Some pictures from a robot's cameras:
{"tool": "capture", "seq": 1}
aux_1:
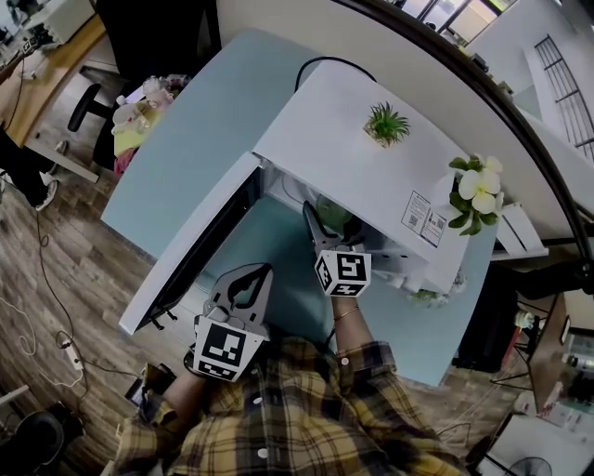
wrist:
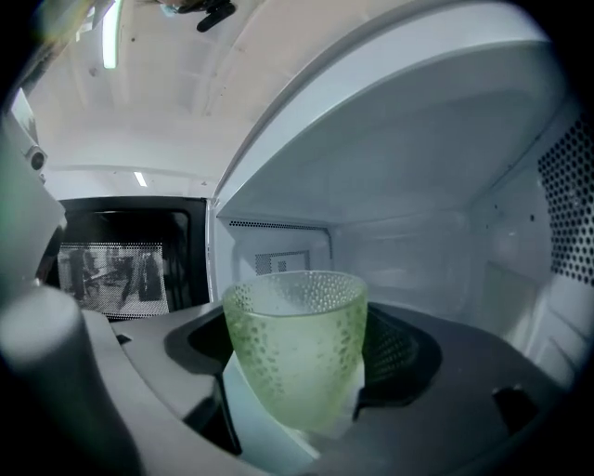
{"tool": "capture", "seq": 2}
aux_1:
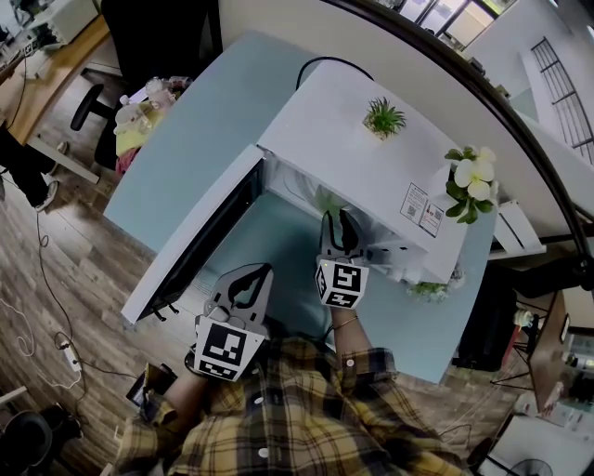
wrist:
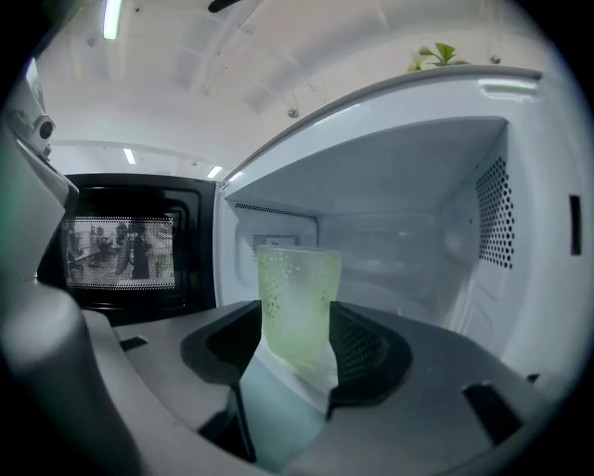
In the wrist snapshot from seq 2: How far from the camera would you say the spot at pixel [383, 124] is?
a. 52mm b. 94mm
a.
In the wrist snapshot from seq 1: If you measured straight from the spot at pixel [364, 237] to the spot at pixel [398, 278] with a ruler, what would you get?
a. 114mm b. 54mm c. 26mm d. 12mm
a.
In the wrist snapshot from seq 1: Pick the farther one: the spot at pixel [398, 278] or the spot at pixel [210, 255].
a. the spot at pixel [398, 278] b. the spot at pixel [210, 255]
a.
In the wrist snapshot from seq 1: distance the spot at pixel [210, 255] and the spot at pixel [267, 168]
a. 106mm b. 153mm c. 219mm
b.
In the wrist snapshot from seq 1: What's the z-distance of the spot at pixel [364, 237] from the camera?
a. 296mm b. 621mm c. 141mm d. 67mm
a.
